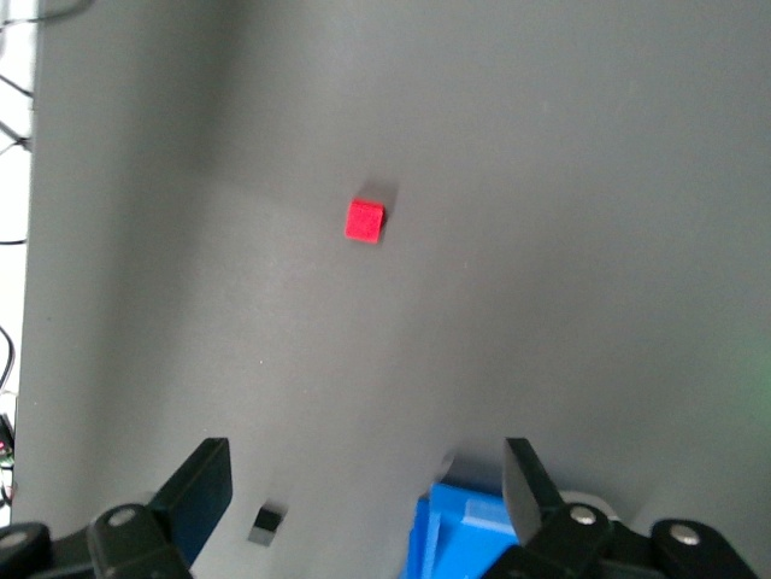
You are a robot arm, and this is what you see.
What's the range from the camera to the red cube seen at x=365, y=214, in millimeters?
The red cube seen at x=365, y=214 sits about 494 mm away.

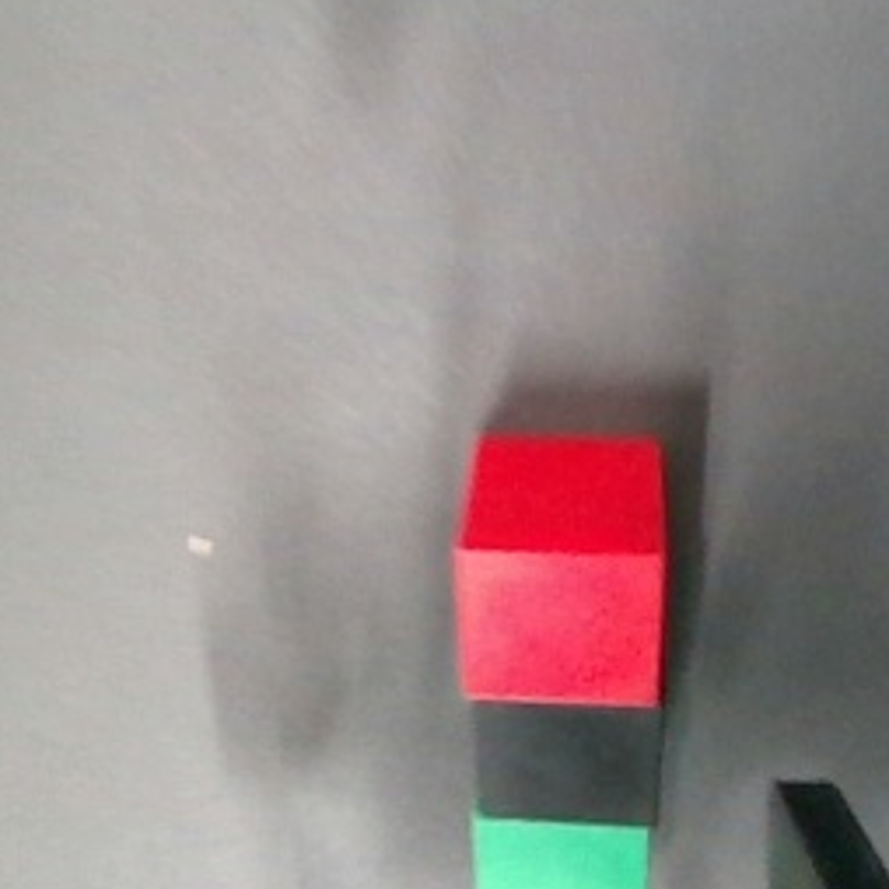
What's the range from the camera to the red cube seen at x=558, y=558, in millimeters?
The red cube seen at x=558, y=558 sits about 208 mm away.

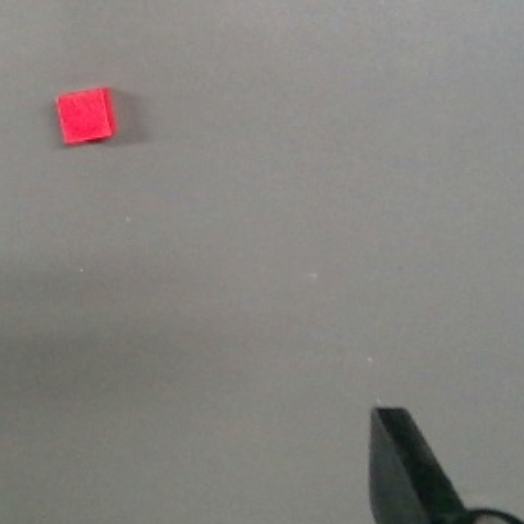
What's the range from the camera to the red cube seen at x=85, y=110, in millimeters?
The red cube seen at x=85, y=110 sits about 546 mm away.

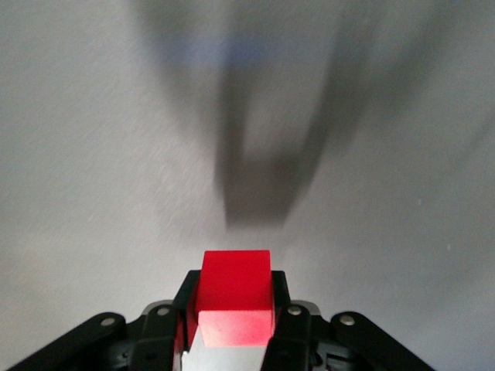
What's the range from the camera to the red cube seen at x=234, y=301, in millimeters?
The red cube seen at x=234, y=301 sits about 134 mm away.

